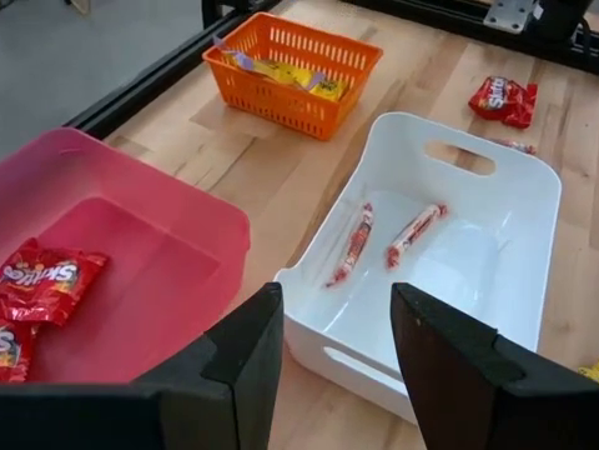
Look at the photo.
Query: Identify whether the thin red-and-white candy stick at pixel [436, 211] is left or right of the gripper in the image.
Result: right
Query: In a straight line, how far is the orange bin at pixel [268, 38] from the fingertips in m?
Result: 0.430
Query: How far does the pink bin at pixel [69, 193] sit from the gripper fingertips in m?
Result: 0.312
Query: Quick one: depth of the shiny red packet at pixel [502, 101] in m?
Result: 0.437
